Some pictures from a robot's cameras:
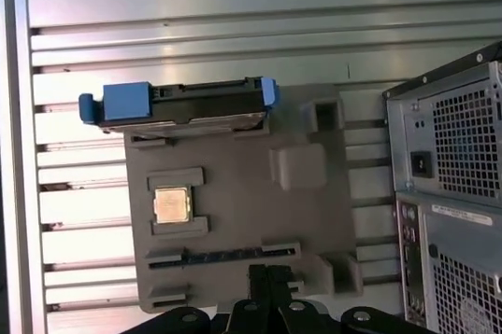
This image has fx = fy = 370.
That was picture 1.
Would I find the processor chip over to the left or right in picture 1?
Left

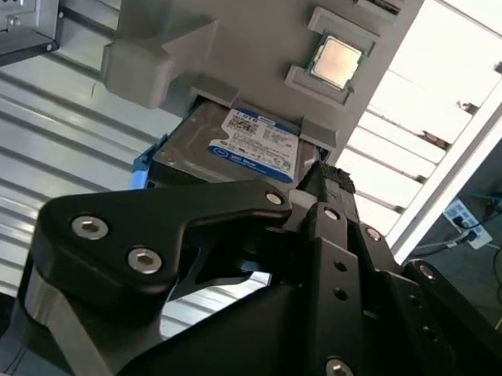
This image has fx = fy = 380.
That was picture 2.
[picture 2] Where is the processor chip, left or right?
Right

